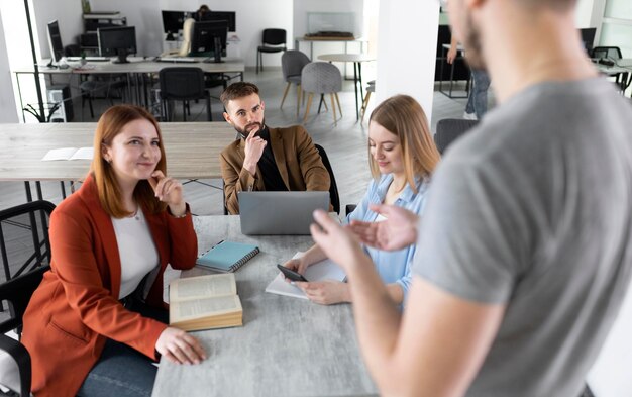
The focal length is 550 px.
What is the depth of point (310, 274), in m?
1.812
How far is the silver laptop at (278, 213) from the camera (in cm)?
211.1
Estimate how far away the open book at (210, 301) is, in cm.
162.2
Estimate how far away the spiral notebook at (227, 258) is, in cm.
196.3
